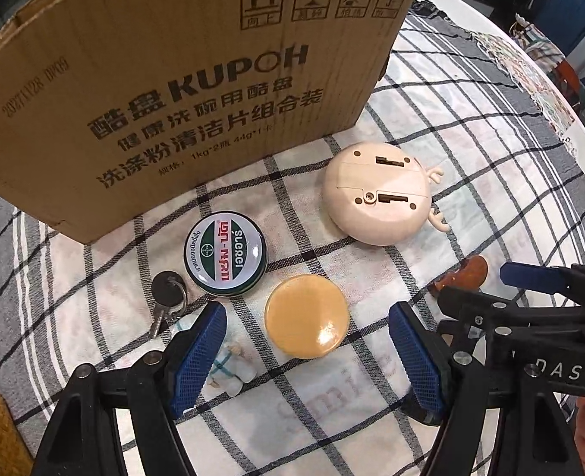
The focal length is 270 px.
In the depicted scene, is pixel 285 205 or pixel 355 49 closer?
pixel 355 49

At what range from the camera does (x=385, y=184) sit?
14.6 centimetres

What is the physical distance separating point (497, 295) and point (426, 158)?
0.131 m

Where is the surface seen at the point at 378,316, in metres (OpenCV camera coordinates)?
(0.054, 0.050, 0.156)

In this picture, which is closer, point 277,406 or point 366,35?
point 366,35

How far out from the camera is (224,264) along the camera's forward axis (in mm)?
141

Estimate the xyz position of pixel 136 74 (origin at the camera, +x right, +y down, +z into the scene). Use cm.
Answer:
(-5.8, -5.9, 7.1)

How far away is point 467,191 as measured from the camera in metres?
0.191

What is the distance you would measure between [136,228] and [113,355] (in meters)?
0.089

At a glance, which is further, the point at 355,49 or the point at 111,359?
the point at 111,359

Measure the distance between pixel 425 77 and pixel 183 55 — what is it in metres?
0.274

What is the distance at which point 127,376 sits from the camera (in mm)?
65

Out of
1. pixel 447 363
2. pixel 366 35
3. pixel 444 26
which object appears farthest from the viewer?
pixel 444 26

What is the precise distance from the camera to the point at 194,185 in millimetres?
168

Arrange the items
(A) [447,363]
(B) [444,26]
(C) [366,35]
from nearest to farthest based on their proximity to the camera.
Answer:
(A) [447,363] → (C) [366,35] → (B) [444,26]

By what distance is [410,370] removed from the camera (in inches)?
3.27

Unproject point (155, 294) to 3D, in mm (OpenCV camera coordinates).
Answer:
(-83, 34, 143)

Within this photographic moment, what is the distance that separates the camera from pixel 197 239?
14.4cm

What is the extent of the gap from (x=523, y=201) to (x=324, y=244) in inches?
8.85

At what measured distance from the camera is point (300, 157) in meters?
0.185

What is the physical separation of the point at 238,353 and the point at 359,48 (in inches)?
7.16

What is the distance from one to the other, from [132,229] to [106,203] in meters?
0.035

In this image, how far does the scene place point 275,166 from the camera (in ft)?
0.596
